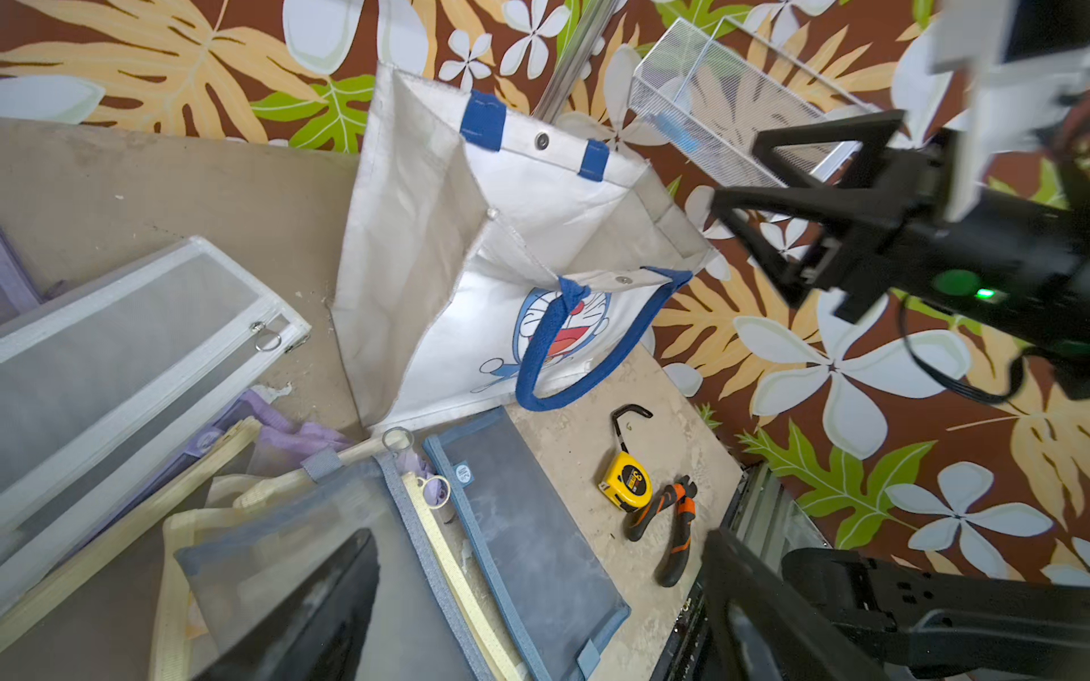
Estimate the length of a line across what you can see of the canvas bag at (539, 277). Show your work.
True span ≈ 29.3 cm
Endpoints: (344, 238), (664, 302)
Span in the image = √((664 − 344)² + (302 − 238)²) = 326 px
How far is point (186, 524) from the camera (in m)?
0.210
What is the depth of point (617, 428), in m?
0.506
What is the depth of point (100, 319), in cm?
24.3
